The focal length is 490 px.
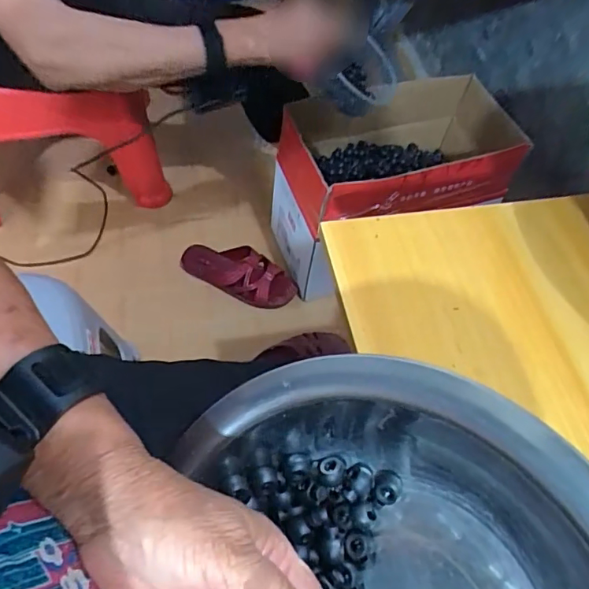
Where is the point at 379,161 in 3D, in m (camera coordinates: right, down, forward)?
(0.160, -0.251, 0.930)

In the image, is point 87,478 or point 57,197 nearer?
point 87,478

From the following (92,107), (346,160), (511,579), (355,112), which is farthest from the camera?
(346,160)

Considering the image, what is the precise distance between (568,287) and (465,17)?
3.420ft

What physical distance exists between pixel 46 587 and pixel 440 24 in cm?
146.9

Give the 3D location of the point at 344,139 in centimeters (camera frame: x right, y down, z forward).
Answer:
(9.6, -29.8, 94.4)

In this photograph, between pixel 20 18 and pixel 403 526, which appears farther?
pixel 20 18

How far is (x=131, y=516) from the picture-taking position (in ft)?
0.736

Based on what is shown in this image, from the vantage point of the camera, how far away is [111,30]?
53.4 centimetres

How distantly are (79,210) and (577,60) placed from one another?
100.8 centimetres

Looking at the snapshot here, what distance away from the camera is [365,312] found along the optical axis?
1.319ft

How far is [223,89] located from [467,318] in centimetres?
43.3

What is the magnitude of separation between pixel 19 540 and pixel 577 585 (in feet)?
0.867

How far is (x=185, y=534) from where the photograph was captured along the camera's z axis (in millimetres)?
222

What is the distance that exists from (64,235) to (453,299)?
2.831 ft

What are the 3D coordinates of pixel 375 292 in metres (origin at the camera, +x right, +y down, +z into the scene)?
(0.067, -0.002, 0.404)

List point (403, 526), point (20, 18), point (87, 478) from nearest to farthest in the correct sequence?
point (87, 478) < point (403, 526) < point (20, 18)

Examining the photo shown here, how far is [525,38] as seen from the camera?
0.997m

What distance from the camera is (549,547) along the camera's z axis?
9.98 inches

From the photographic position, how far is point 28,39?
1.653 ft

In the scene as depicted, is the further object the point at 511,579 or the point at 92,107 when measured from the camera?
the point at 92,107

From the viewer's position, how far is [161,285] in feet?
3.144

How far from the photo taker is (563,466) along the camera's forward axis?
197 millimetres
